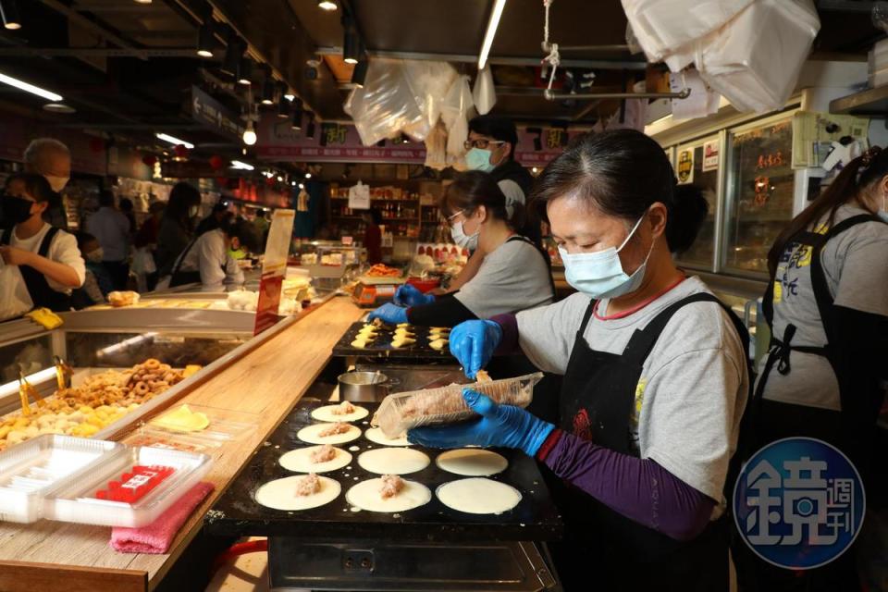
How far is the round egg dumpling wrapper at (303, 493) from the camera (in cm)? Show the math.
Endpoints: (254, 497), (341, 489)
Actual size ≈ 19.8 cm
Size in pixels = √((341 - 254)² + (497 - 489)²) = 87 px
Focal length ≈ 590 px
Distance = focal length · actual size / size in pixels = 590 · 19.8 / 87 = 134.3 cm
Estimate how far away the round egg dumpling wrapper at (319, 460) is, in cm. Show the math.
Endpoints: (278, 463), (352, 455)
Actual size ≈ 19.5 cm
Size in pixels = √((352 - 278)² + (463 - 455)²) = 74 px
Distance = focal length · actual size / size in pixels = 590 · 19.5 / 74 = 155.5 cm
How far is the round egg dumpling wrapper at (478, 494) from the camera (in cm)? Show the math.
Endpoints: (435, 495), (522, 495)
Actual size ≈ 19.7 cm
Size in pixels = 522 - 435 = 87 px
Distance = focal length · actual size / size in pixels = 590 · 19.7 / 87 = 133.6 cm
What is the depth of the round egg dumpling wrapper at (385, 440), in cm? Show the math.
Endpoints: (364, 435), (410, 443)
Actual size ≈ 13.8 cm
Size in pixels = √((410 - 364)² + (443 - 435)²) = 47 px
Distance = focal length · actual size / size in pixels = 590 · 13.8 / 47 = 173.2 cm
